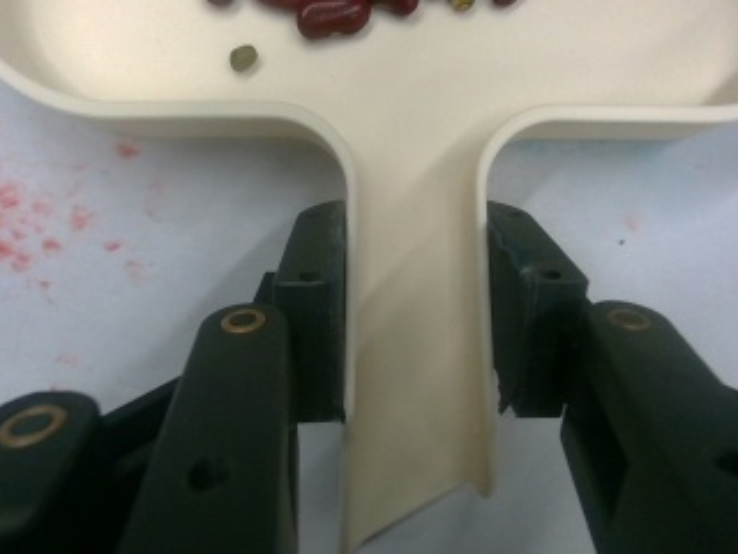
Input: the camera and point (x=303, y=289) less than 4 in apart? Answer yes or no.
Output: yes
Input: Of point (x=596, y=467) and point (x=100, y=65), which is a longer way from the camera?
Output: From the camera's viewpoint, the farther of point (x=596, y=467) and point (x=100, y=65) is point (x=100, y=65).
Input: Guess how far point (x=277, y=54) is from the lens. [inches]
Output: From the lens, point (x=277, y=54) is about 4.0 in away.
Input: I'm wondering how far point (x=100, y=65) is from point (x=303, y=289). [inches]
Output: Between point (x=303, y=289) and point (x=100, y=65), the distance is 3.0 in.
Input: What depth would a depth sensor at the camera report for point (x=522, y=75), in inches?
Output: From the viewpoint of this photo, point (x=522, y=75) is 4.0 in away.
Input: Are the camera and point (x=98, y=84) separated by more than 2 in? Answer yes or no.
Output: yes
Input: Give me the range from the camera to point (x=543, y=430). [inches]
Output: The z-distance from the camera to point (x=543, y=430) is 4.2 in.
